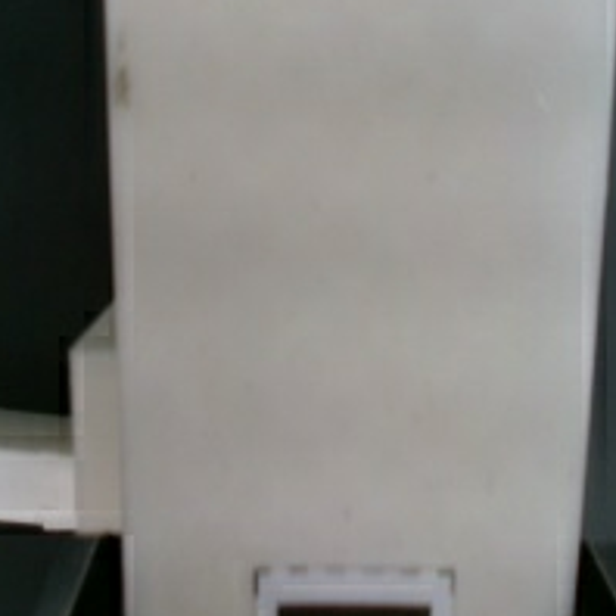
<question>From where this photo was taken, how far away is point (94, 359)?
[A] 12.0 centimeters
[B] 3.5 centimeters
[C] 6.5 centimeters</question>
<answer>A</answer>
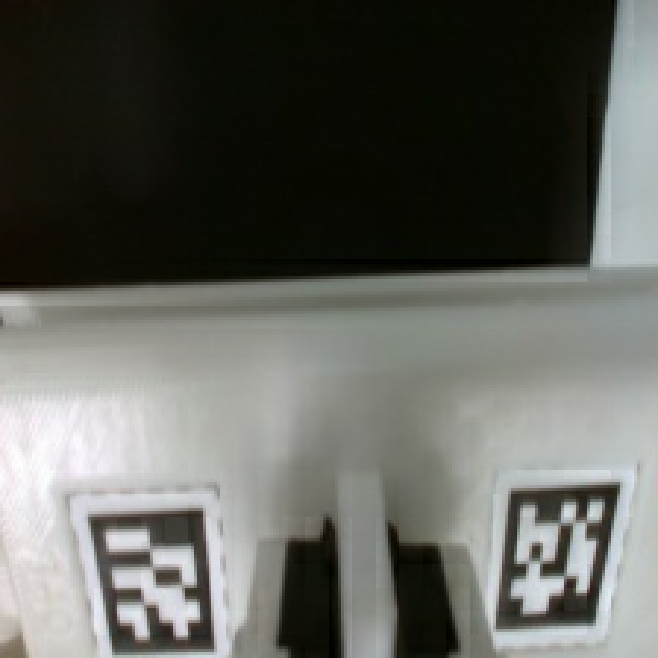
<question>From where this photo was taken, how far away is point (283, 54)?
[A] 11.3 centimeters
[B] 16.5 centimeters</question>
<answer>A</answer>
